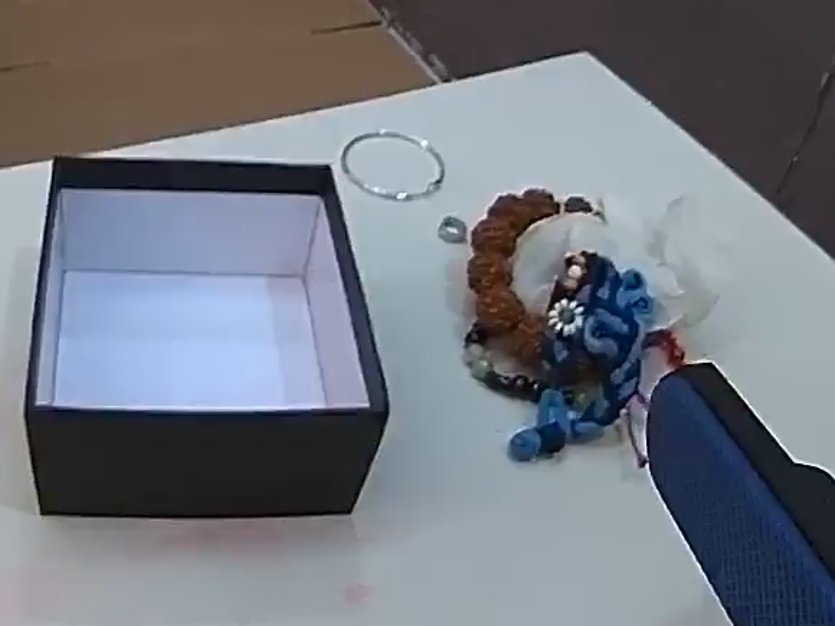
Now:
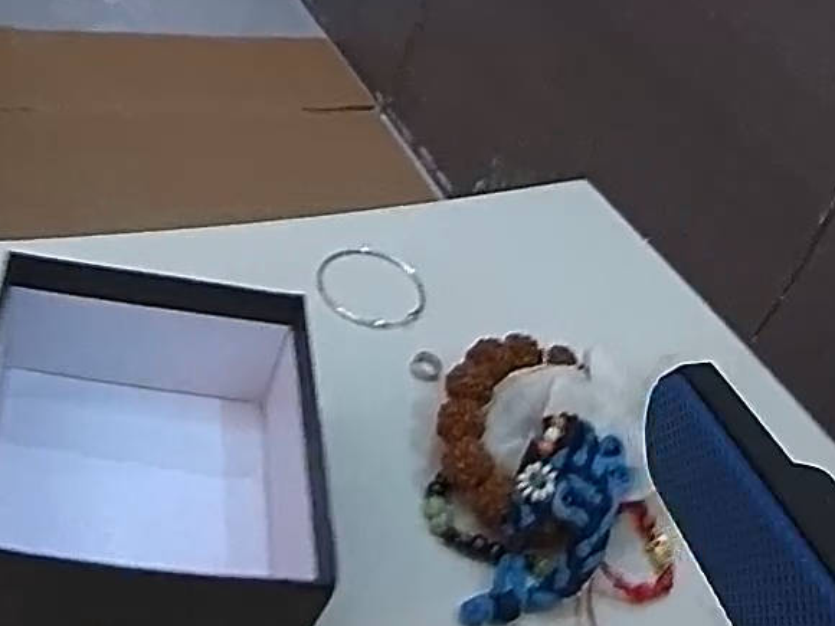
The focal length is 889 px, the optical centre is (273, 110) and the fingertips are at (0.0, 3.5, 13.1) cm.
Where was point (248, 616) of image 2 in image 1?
[312, 464]
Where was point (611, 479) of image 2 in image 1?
[635, 310]
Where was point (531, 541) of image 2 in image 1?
[568, 377]
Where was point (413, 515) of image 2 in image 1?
[455, 364]
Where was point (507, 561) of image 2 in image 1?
[548, 397]
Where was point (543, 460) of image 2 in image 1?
[569, 297]
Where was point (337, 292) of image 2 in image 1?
[361, 172]
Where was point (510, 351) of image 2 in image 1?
[529, 205]
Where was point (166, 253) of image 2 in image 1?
[199, 149]
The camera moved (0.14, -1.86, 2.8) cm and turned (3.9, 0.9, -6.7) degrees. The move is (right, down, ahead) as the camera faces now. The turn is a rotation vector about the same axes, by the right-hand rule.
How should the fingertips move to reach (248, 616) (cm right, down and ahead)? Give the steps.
In image 1: (312, 464)
Lens distortion: too large to triangulate
Depth by eye ≈ 20.8 cm
Right of the camera ≈ -0.7 cm
Down from the camera ≈ 13.4 cm
Offset = (right, down, depth) - fingertips = (-0.7, 13.4, 20.8) - (0.0, 3.5, 13.1) = (-0.7, 9.9, 7.7) cm
Between the fingers? no
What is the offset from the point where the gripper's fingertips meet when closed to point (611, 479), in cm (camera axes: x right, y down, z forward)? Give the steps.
In image 1: (635, 310)
Lens distortion: too large to triangulate
Depth by eye ≈ 28.1 cm
Right of the camera ≈ 12.1 cm
Down from the camera ≈ 13.2 cm
Offset = (right, down, depth) - fingertips = (12.1, 13.2, 28.1) - (0.0, 3.5, 13.1) = (12.1, 9.7, 15.0) cm
Between the fingers? no
